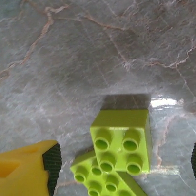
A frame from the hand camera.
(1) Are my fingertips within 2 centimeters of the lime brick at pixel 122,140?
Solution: yes
